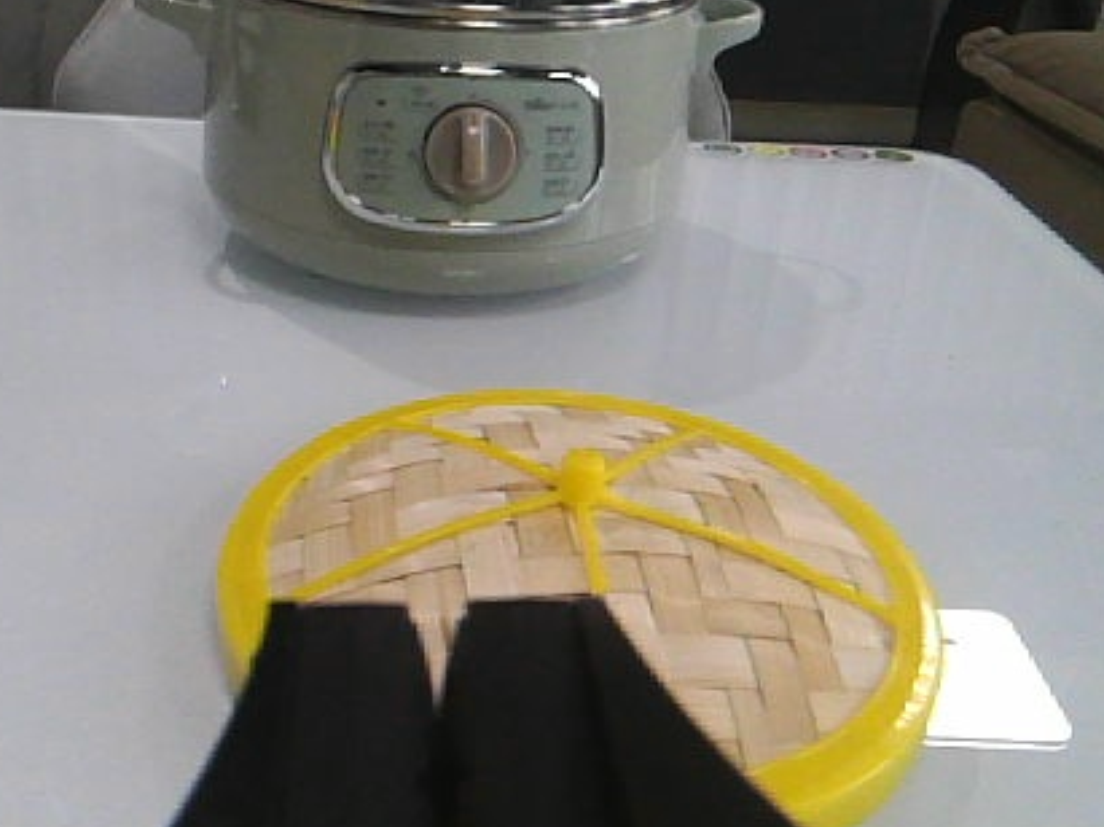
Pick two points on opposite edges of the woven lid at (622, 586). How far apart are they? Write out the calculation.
Real span ≈ 21.5 cm
Edges: (264, 483), (935, 676)
Apparent span = √((935 − 264)² + (676 − 483)²) = 698 px
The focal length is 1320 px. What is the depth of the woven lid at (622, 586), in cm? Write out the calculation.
Depth = focal length × real span / apparent span = 1320 × 21.5 / 698 = 40.7 cm
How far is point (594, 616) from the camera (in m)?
0.109
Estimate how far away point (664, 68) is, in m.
0.608
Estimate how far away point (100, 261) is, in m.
0.660
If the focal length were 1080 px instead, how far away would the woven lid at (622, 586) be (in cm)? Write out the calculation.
Depth = focal length × real span / apparent span = 1080 × 21.5 / 698 = 33.3 cm
